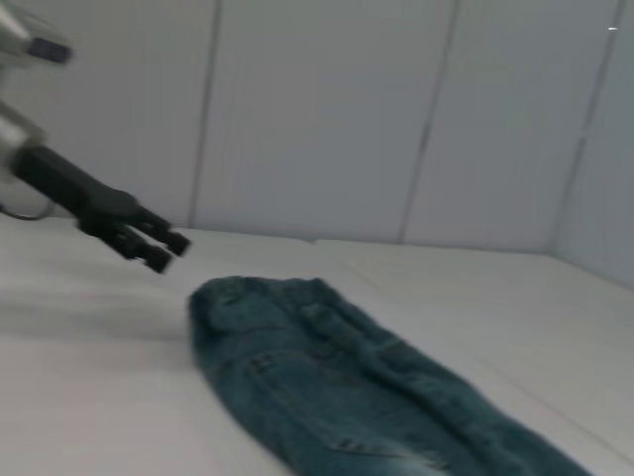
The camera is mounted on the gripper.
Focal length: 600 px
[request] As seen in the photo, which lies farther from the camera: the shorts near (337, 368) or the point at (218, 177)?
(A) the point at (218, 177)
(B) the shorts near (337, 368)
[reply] A
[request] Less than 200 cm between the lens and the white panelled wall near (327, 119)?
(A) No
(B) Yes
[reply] B
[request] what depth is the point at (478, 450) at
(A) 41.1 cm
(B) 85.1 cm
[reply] A
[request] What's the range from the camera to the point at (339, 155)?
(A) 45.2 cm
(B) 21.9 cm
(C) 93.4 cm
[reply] C
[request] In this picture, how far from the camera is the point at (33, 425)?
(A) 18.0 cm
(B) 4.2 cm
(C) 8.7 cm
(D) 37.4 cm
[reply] D
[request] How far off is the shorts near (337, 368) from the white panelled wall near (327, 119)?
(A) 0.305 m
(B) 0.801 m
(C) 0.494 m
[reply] C
